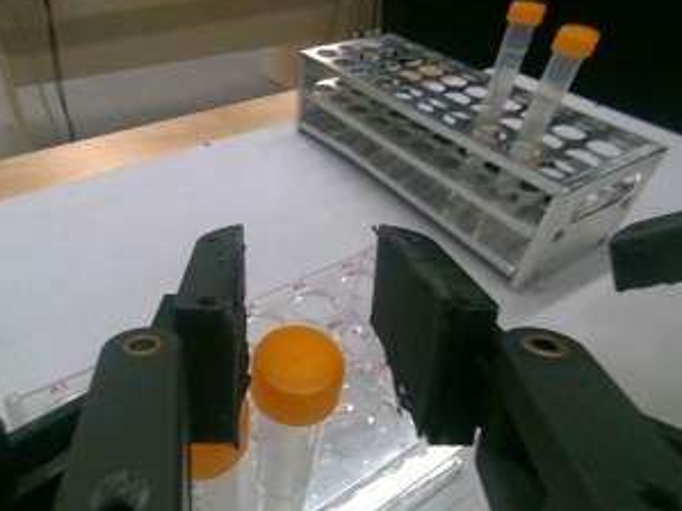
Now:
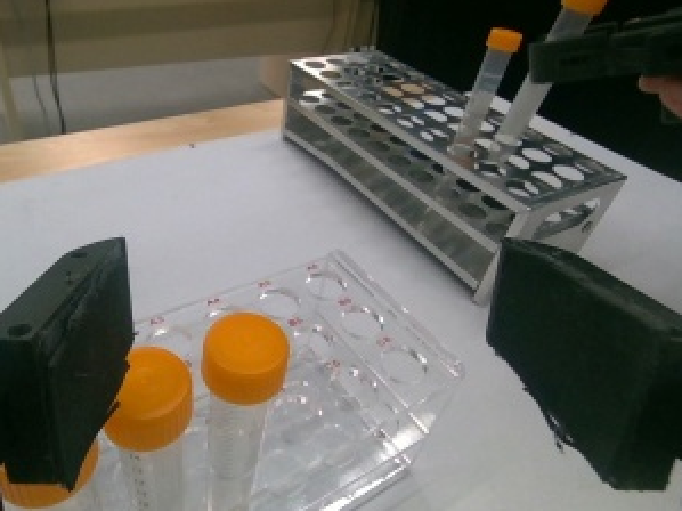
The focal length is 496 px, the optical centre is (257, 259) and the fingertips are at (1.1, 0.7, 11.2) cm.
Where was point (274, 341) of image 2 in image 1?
[327, 355]
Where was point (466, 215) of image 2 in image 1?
[496, 199]
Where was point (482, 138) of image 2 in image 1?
[508, 117]
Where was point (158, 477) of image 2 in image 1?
[214, 504]
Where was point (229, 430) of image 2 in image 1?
[280, 450]
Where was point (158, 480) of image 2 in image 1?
[213, 506]
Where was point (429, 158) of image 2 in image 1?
[453, 142]
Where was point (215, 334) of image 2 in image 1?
[263, 350]
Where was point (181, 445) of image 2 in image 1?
[236, 470]
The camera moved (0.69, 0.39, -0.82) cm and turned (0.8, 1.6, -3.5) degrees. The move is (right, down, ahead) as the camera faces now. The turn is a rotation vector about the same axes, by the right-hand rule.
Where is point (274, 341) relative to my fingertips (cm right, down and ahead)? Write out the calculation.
Same point in image 1: (327, 355)
Lens distortion: small
With the camera's turn undone = (327, 355) rotated by (-0.8, -1.6, 3.5) degrees = (307, 366)
Disparity in x = 307 - 274 = 33 px
Pixels from centre = 307 - 257 = 50 px
Depth = (focal length * move right - pixels from centre * move ahead) / disparity = (496 * 0.69 - 50 * (-0.82)) / 33 = (342.24 - (-41)) / 33 = 383.24 / 33 = 11.6 cm
Right of the camera = (x - centre x) * depth / focal length = (274 - 257) * 11.6 / 496 = 0.4 cm
Down from the camera = (y - centre y) * depth / focal length = (341 - 259) * 11.6 / 496 = 1.9 cm
Offset = (right, down, depth) - fingertips = (0.4, 1.9, 11.6) - (1.1, 0.7, 11.2) = (-0.7, 1.2, 0.4) cm
Between the fingers? maybe
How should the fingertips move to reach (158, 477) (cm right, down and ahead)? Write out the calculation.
Same point in image 1: (214, 504)
Lens distortion: small
With the camera's turn undone = (214, 504) rotated by (-0.8, -1.6, 3.5) degrees = (184, 510)
Disparity in y = 510 - 477 = 33 px
Pixels from centre = 510 - 259 = 251 px
Depth = (focal length * move down - pixels from centre * move ahead) / disparity = (496 * 0.39 - 251 * (-0.82)) / 33 = (193.44 - (-205.82)) / 33 = 399.26 / 33 = 12.1 cm
Right of the camera = (x - centre x) * depth / focal length = (158 - 257) * 12.1 / 496 = -2.4 cm
Down from the camera = (y - centre y) * depth / focal length = (477 - 259) * 12.1 / 496 = 5.3 cm
Offset = (right, down, depth) - fingertips = (-2.4, 5.3, 12.1) - (1.1, 0.7, 11.2) = (-3.5, 4.6, 0.9) cm
Between the fingers? no
